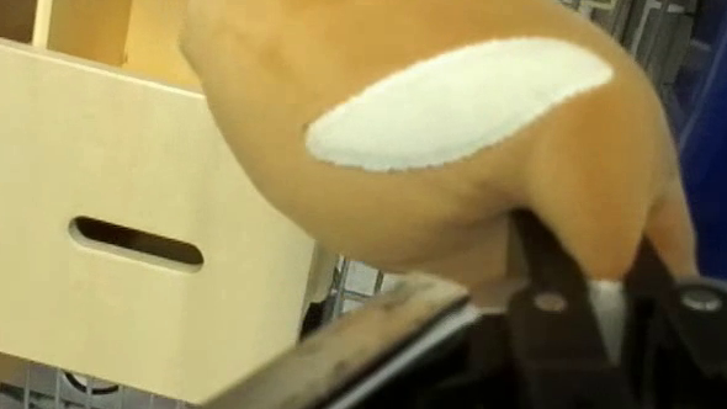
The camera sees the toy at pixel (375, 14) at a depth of 153 mm.
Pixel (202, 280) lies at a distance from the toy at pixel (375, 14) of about 259 mm.
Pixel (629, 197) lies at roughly 144 mm from the camera.
